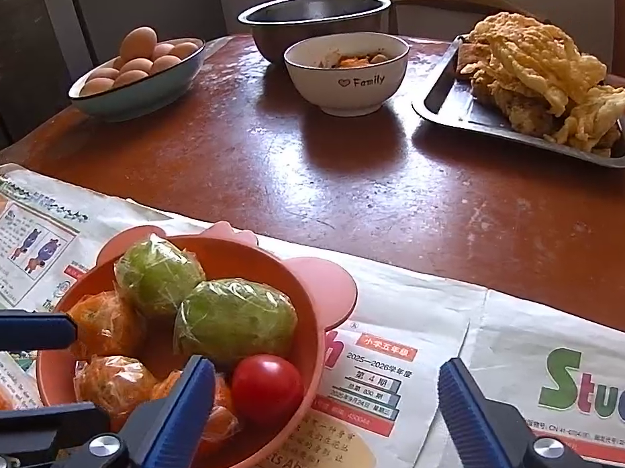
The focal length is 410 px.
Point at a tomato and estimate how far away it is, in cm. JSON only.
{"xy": [268, 387], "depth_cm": 15.0}
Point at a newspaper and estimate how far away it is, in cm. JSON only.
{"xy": [623, 399], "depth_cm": 15.2}
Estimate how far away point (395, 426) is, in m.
0.167
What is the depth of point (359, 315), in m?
0.210
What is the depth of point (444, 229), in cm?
25.1
